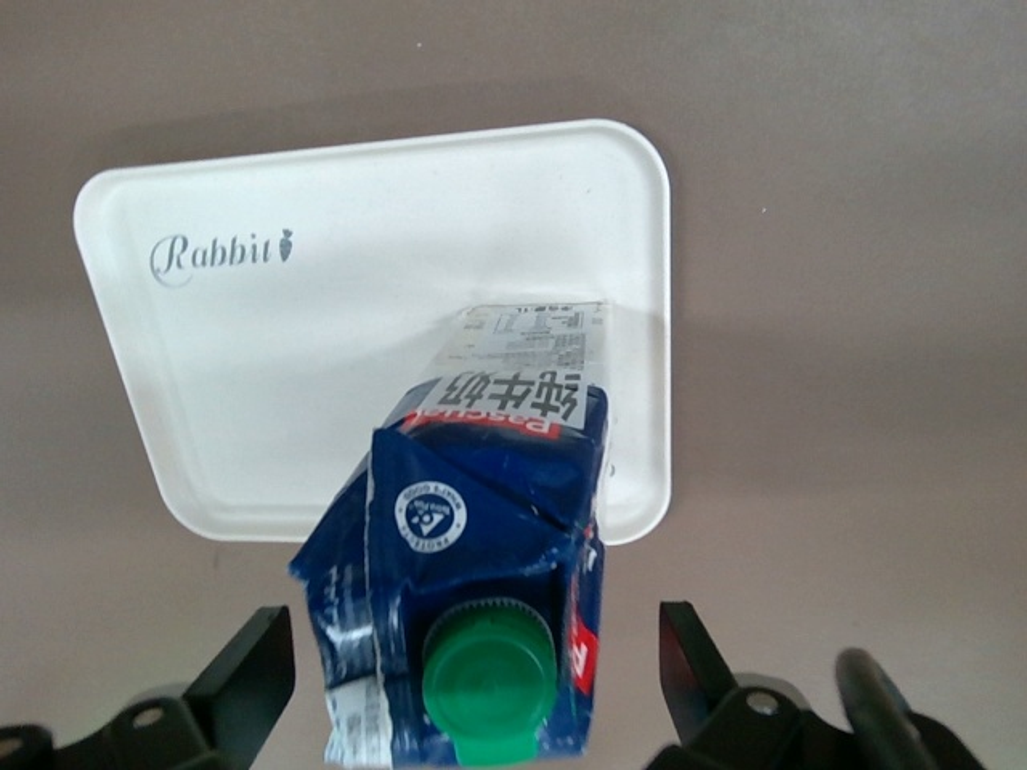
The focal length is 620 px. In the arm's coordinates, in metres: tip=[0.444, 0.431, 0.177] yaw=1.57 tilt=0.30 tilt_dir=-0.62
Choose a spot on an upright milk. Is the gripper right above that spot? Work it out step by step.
Upright milk: pixel (466, 579)
Where the gripper would land: (476, 613)
Error right in the picture ≈ 0.003 m
Error up in the picture ≈ 0.025 m
Picture right, in the arm's axes = (cos(yaw), sin(yaw)) = (cos(1.57), sin(1.57)) = (0.001, 1.000)
Picture up, in the arm's axes = (-sin(yaw), cos(yaw)) = (-1.000, 0.001)
Move = error right × picture right + error up × picture up = 0.003 × (0.001, 1.000) + 0.025 × (-1.000, 0.001) = (-0.025, 0.003) m
Goal = tip + move = (0.444, 0.431) + (-0.025, 0.003) = (0.419, 0.434) m
Length of the move = √((-0.025)² + 0.003²) = 0.025 m
Lined up (within 0.02 m)? 0.025 ≥ 0.02, so no
